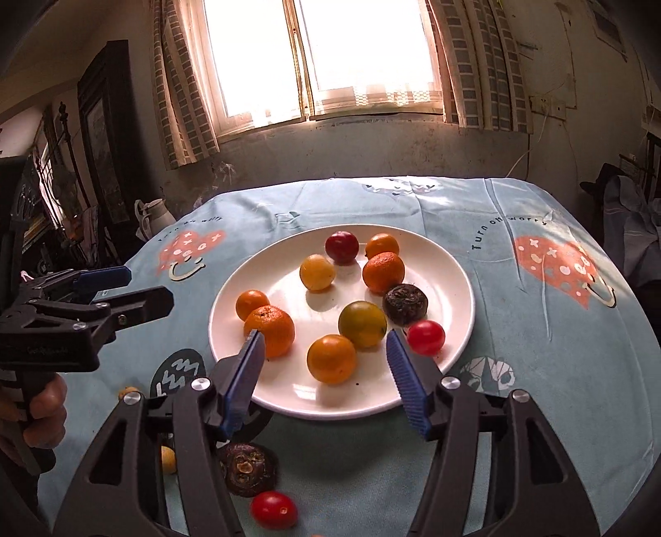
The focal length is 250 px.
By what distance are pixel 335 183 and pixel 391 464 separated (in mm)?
531

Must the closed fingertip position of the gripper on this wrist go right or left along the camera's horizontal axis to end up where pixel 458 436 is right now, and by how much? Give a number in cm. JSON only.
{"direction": "right", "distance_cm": 3.3}

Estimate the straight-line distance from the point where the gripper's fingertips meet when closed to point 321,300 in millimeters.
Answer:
140

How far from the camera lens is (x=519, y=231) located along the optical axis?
0.281 meters

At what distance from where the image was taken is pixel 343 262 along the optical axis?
1.026ft

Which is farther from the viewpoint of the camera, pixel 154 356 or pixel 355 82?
pixel 355 82

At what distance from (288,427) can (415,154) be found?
1.015 meters

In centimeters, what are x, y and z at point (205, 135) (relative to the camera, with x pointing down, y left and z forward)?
(-61.9, 56.1, 95.8)

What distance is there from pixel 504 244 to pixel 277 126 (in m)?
1.001

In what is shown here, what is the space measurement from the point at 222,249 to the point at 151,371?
224mm

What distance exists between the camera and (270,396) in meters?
0.171

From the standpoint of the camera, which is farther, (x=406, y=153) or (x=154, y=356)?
(x=406, y=153)

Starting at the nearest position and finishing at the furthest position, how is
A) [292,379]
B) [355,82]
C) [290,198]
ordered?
[292,379]
[290,198]
[355,82]

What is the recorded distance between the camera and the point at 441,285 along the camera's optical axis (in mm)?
239

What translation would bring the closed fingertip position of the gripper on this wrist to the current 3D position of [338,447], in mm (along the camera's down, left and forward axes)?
(88, -7, 17)

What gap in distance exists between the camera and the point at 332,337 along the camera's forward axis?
18.2 cm

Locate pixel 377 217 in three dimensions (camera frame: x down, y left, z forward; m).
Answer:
(-0.079, -0.076, 0.375)

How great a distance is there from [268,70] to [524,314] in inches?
47.06

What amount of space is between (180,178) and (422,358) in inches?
61.68

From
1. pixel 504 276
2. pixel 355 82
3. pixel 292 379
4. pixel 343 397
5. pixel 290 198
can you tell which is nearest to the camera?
pixel 343 397

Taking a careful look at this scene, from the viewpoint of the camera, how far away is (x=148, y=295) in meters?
0.116

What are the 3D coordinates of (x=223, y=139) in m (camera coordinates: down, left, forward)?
(-0.624, 0.500, 1.039)

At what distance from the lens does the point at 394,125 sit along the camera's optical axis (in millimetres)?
854

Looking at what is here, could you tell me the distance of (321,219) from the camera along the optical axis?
1.323ft

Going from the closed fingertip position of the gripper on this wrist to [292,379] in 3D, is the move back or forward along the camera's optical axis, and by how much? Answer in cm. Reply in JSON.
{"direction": "forward", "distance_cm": 6.6}

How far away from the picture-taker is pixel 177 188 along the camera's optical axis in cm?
128.2

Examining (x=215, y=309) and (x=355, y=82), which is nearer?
(x=215, y=309)
